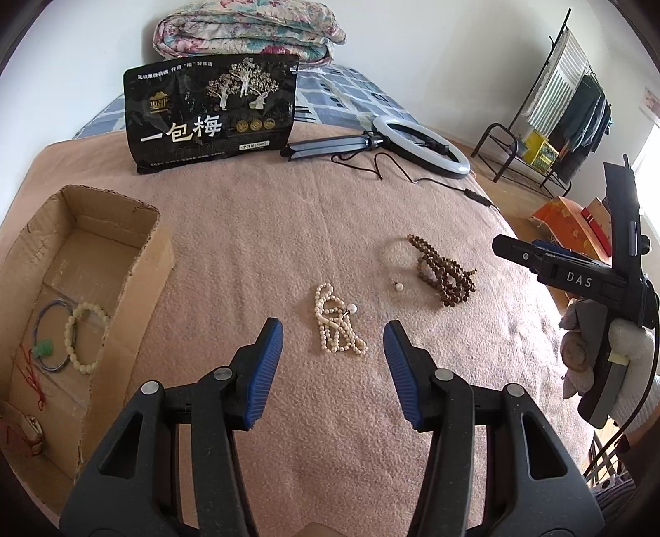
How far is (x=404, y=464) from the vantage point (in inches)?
5.93

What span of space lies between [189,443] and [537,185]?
317.0 centimetres

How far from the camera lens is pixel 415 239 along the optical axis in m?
0.309

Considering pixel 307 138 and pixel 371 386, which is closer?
pixel 371 386

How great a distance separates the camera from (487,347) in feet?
0.792

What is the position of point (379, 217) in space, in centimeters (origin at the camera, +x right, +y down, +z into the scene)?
(6.3, -5.5, 32.3)

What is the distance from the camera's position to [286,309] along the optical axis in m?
0.212

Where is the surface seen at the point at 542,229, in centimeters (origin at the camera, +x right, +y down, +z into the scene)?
(142.4, -21.0, 126.8)

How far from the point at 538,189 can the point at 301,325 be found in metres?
2.899

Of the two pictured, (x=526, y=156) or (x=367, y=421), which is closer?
(x=367, y=421)

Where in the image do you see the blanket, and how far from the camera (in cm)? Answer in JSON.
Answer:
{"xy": [248, 231], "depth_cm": 25.2}

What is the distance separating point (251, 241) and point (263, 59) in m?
0.237

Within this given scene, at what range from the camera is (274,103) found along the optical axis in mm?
297

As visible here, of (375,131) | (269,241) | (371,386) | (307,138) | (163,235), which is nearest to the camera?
(163,235)

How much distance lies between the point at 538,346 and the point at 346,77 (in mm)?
1193

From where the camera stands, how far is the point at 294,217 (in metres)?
0.282

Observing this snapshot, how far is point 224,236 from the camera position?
0.240 m

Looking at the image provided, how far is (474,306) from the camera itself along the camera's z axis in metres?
0.271
